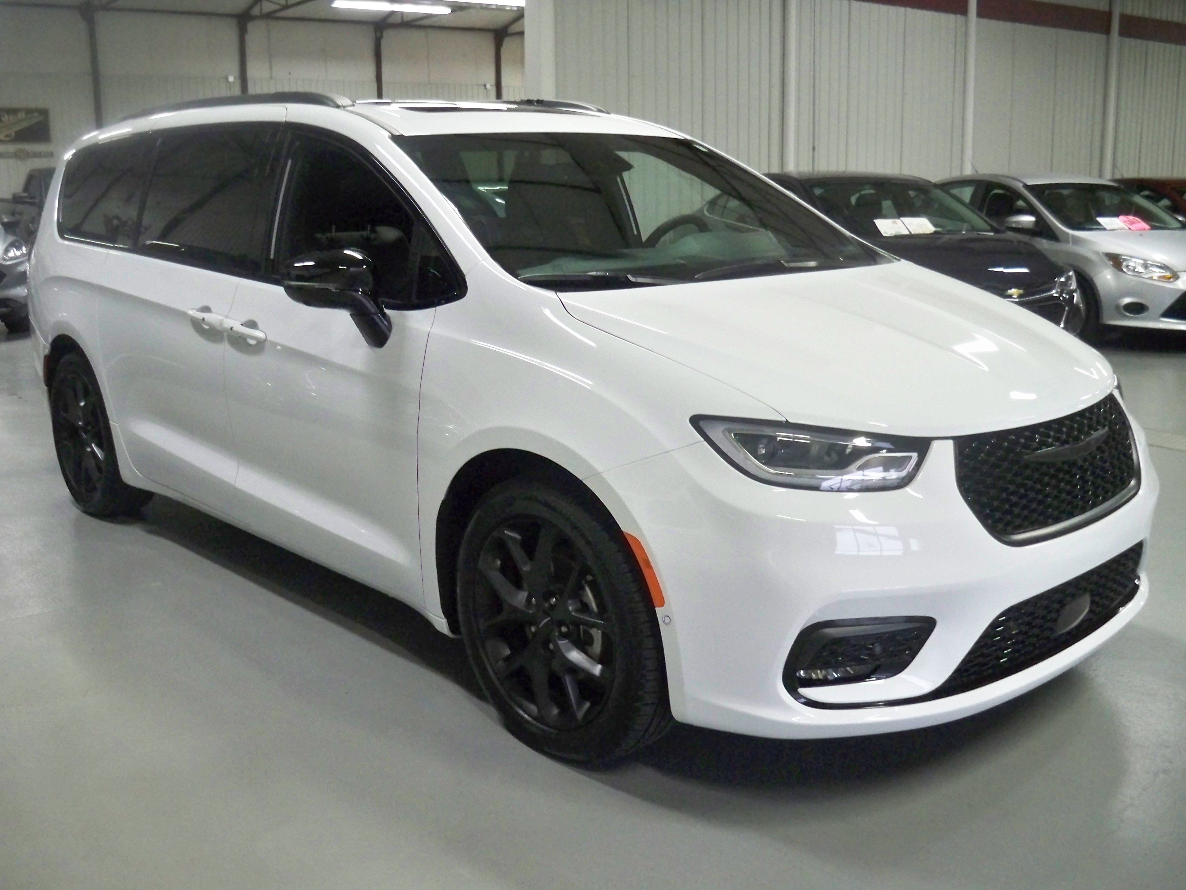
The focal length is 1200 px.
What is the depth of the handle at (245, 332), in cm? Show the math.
Edges: (224, 326), (267, 339)
True span ~ 14.2 cm
Apparent span = sqrt((267 - 224)**2 + (339 - 326)**2) = 45 px
Distance = focal length * true span / apparent span = 1200 * 14.2 / 45 = 378.7 cm
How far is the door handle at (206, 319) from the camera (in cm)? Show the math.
Edges: (188, 309), (224, 330)
True span ~ 14.0 cm
Apparent span = sqrt((224 - 188)**2 + (330 - 309)**2) = 42 px
Distance = focal length * true span / apparent span = 1200 * 14.0 / 42 = 400.0 cm
